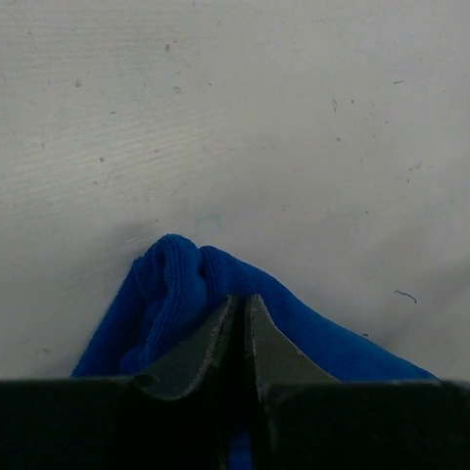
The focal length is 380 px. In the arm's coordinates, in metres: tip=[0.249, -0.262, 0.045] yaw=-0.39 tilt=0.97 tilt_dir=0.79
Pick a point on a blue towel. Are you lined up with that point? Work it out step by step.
Blue towel: at (177, 283)
Spot straight below the gripper: (205, 291)
Offset right in the image ≈ -0.025 m
Offset up in the image ≈ 0.007 m
Image right, in the arm's axes = (cos(yaw), sin(yaw)) = (cos(-0.39), sin(-0.39)) = (0.925, -0.380)
Image up, in the arm's axes = (-sin(yaw), cos(yaw)) = (0.380, 0.925)
Move = offset right × image right + offset up × image up = -0.025 × (0.925, -0.380) + 0.007 × (0.380, 0.925) = (-0.020, 0.016) m
Target = tip + move = (0.249, -0.262) + (-0.020, 0.016) = (0.229, -0.246) m
Length of the move = √((-0.020)² + 0.016²) = 0.026 m
Lined up (within 0.02 m)? 0.026 ≥ 0.02, so no
